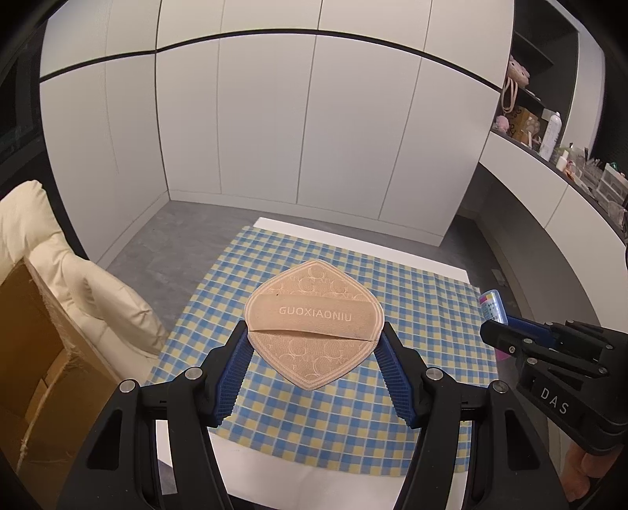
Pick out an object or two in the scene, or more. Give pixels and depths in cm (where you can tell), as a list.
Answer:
- bottle (493, 306): 14.8 cm
- cream cushion (59, 271)
- beige diamond-shaped powder puff (314, 326): 10.6 cm
- blue-and-yellow checked cloth (353, 412): 28.5 cm
- brown cardboard box (28, 353)

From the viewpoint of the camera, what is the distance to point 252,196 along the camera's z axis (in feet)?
4.367

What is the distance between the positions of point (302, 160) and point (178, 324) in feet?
3.373

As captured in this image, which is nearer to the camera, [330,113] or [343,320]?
[343,320]

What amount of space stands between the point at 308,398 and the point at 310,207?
1154 millimetres

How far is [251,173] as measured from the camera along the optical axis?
1.227m

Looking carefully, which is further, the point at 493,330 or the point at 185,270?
the point at 185,270

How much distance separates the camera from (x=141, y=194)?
1106 millimetres

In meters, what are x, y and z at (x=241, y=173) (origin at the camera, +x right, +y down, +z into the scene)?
(-0.392, -0.509, 1.236)

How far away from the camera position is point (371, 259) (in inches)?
20.11

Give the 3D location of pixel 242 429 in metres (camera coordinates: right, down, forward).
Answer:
(-0.090, 0.213, 0.250)

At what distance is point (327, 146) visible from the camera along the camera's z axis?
1068 mm

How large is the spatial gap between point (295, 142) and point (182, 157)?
70.4cm

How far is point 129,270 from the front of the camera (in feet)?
3.139

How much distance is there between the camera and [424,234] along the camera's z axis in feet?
4.351

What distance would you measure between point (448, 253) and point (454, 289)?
1.026 metres

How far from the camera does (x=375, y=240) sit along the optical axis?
1323 millimetres

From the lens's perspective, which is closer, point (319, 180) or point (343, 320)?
point (343, 320)
